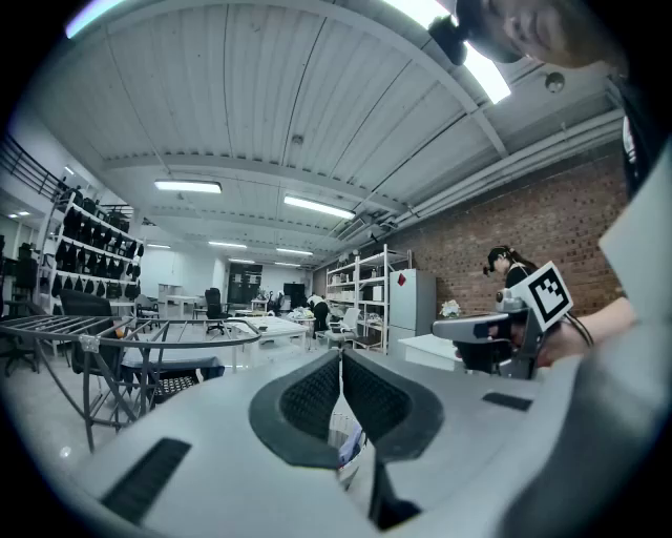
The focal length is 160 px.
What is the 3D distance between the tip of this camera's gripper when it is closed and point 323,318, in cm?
381.5

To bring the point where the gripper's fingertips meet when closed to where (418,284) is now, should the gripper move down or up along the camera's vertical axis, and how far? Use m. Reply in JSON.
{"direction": "down", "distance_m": 0.147}

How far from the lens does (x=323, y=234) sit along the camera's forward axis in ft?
14.197

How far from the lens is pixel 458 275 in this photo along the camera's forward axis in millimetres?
2038

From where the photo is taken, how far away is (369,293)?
153.13 inches

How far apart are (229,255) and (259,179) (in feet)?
12.230

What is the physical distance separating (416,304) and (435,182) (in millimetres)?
1983

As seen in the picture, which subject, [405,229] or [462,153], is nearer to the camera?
[462,153]

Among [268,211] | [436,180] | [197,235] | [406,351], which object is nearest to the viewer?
[406,351]

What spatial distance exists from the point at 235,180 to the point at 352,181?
6.578ft

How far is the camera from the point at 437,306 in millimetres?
2315

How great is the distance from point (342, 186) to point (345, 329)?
249.6 centimetres

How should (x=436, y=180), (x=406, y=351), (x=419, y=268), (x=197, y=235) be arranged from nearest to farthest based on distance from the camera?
(x=406, y=351), (x=436, y=180), (x=419, y=268), (x=197, y=235)

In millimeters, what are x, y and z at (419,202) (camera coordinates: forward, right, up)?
(2788, 1585, 1341)

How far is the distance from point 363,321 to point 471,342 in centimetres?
300.6

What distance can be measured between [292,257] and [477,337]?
221.89 inches

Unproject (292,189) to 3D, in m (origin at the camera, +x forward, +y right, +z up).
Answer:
(2.620, -0.842, 1.458)

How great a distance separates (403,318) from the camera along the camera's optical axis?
7.223ft

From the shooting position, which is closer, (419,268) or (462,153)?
(462,153)

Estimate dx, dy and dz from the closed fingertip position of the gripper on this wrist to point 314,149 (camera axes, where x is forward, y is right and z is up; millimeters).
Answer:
(1660, -329, 1634)

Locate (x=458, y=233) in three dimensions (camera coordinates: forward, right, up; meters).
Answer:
(2.071, 1.835, 0.561)

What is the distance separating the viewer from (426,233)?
2.640m

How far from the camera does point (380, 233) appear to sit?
3.685 metres

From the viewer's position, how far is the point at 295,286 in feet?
19.002

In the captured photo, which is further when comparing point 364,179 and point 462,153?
point 364,179

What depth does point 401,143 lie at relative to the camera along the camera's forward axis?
1571 mm

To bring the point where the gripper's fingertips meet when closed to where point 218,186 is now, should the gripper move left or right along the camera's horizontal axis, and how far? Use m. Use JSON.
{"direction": "left", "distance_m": 1.767}
